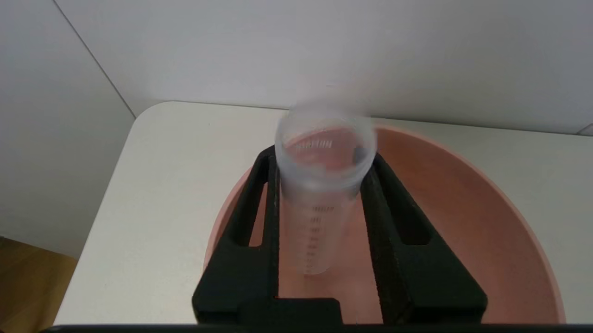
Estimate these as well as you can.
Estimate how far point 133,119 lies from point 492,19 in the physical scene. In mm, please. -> 280 mm
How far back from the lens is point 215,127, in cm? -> 24.4 cm
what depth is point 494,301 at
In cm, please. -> 14.4 cm
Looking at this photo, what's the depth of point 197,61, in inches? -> 8.2 in
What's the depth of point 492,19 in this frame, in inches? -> 6.8 in
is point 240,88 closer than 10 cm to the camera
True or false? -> False
